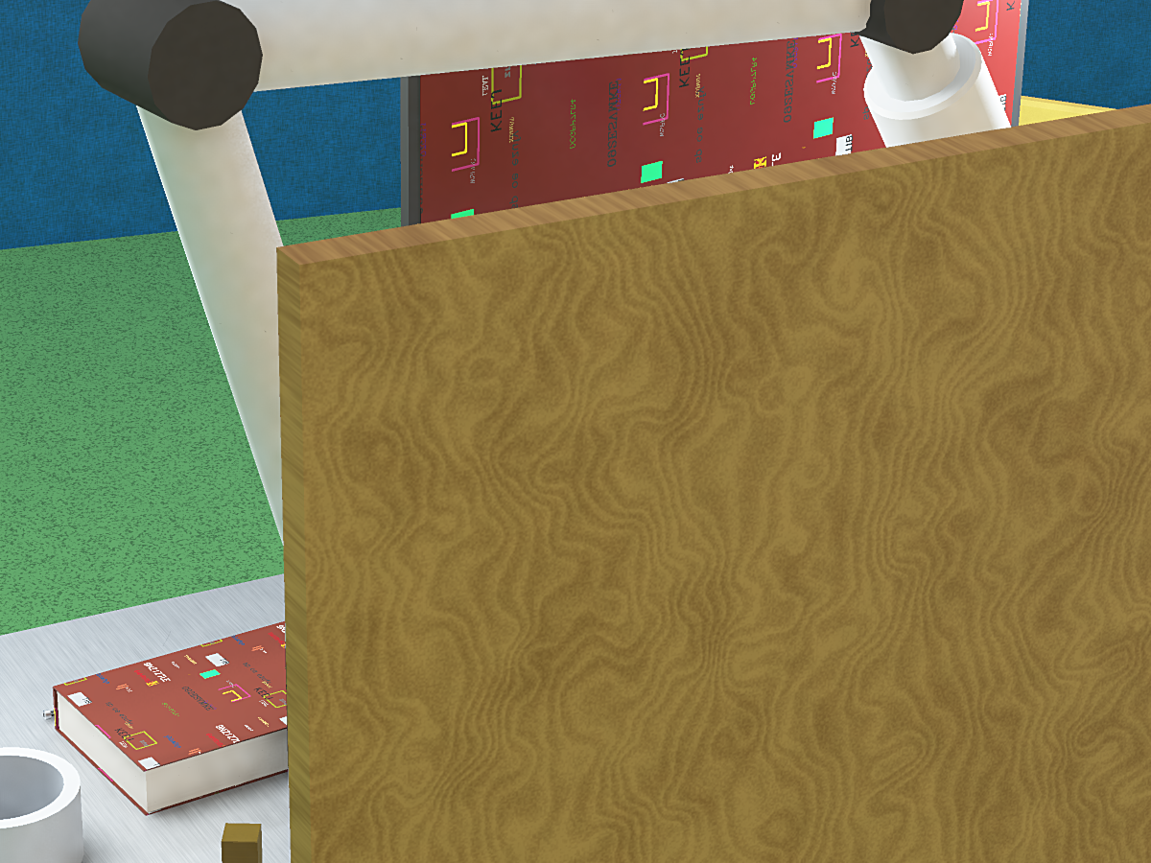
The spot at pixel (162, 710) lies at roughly 6.2ft from the camera.
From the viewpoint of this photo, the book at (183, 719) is 6.2ft away.
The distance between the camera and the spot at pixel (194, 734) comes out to 6.1ft.
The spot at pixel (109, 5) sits 4.8ft from the camera.
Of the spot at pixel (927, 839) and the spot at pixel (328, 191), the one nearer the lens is the spot at pixel (927, 839).
